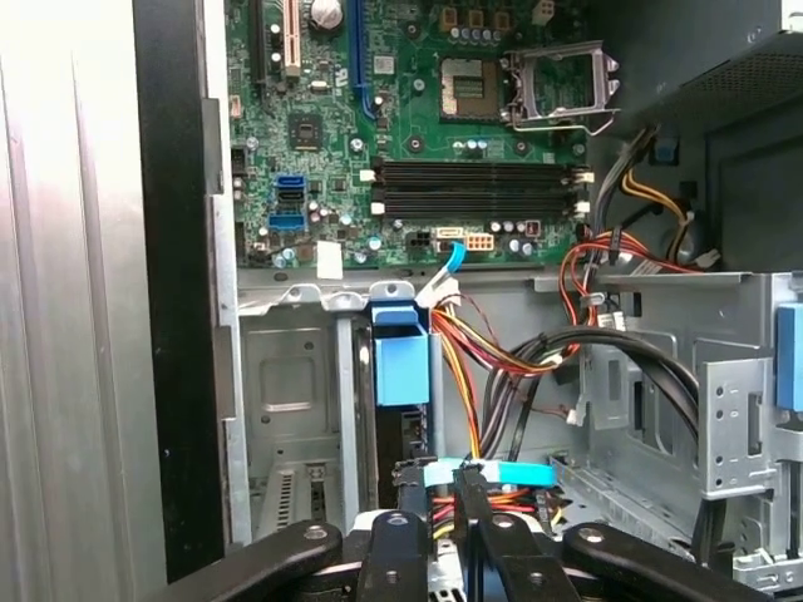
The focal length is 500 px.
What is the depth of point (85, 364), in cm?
32.3
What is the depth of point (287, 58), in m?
0.306
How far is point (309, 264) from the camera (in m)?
0.326
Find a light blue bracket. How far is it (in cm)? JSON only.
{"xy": [791, 314], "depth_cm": 21.3}
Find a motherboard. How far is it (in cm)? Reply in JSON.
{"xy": [378, 147], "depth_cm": 33.1}
